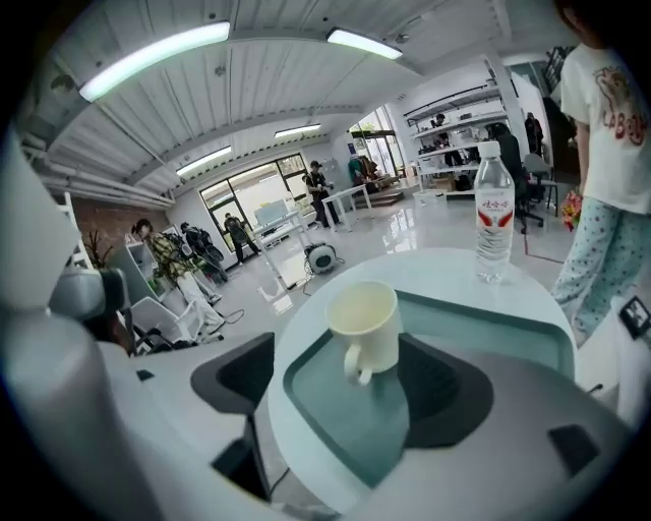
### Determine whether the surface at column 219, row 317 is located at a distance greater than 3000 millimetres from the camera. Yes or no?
no

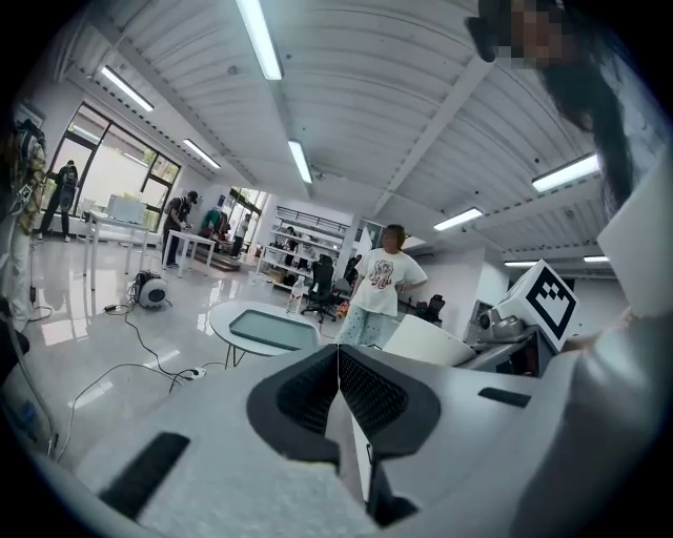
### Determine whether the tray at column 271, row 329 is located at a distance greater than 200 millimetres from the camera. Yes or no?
yes

